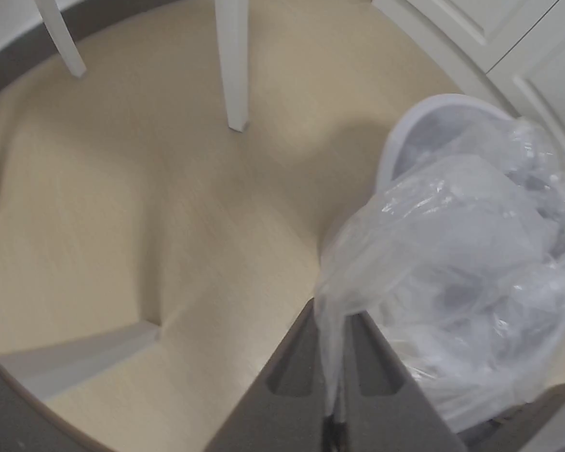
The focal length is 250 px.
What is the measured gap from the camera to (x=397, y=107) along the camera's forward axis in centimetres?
43.6

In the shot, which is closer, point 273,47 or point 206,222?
point 206,222

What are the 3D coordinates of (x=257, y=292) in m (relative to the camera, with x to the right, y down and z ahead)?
(-0.035, 0.092, 0.349)

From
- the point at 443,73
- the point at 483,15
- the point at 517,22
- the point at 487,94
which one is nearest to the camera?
the point at 517,22

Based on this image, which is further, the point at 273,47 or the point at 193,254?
the point at 273,47

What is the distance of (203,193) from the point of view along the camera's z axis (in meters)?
0.368

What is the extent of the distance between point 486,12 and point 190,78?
638 millimetres

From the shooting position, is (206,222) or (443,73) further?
(443,73)

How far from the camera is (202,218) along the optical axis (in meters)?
0.360

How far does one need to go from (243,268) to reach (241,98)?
9.22 inches

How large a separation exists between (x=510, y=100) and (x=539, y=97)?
0.071 meters

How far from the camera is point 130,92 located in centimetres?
38.6

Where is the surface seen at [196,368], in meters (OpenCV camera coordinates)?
(-0.119, 0.193, 0.322)

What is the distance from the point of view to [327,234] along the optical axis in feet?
1.240

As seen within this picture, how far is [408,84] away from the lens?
0.455 meters

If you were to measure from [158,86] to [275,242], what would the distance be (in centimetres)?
35.0

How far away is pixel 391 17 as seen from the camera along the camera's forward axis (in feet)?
1.631

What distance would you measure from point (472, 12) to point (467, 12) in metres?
0.013

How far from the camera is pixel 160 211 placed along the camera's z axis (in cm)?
35.6

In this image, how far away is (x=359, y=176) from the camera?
0.396 meters

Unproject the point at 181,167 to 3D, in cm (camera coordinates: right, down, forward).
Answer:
(-15.8, -8.3, 37.1)

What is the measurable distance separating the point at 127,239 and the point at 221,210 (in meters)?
0.146

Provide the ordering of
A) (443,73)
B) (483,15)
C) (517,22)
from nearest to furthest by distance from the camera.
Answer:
1. (517,22)
2. (483,15)
3. (443,73)
